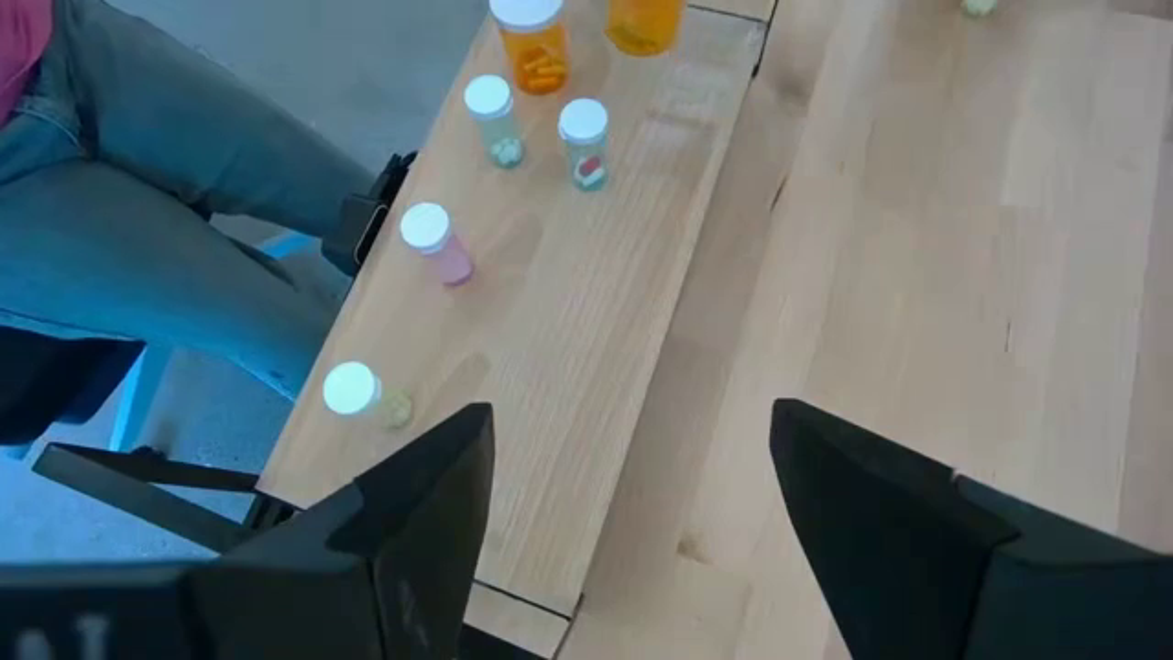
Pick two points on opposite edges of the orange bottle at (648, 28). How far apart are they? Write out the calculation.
Actual span: about 3.8 cm
Endpoints: (607, 28), (679, 28)
Apparent span = 679 - 607 = 72 px
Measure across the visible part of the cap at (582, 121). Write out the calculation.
Actual span: about 2.6 cm
Endpoints: (559, 121), (607, 121)
Apparent span = 607 - 559 = 48 px
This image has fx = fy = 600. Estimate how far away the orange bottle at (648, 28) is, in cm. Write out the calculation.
Distance from the camera = focal length * actual span / apparent span = 600 * 3.8 / 72 = 31.7 cm
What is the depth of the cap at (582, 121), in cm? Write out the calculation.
Distance from the camera = focal length * actual span / apparent span = 600 * 2.6 / 48 = 32.5 cm
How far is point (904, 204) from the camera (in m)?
0.41
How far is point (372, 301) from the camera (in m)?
0.37
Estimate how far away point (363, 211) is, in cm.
38.3
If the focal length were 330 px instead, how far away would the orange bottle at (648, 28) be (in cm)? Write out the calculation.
Distance from the camera = focal length * actual span / apparent span = 330 * 3.8 / 72 = 17.4 cm
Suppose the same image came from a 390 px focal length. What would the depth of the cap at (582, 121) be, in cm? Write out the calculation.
Distance from the camera = focal length * actual span / apparent span = 390 * 2.6 / 48 = 21.1 cm
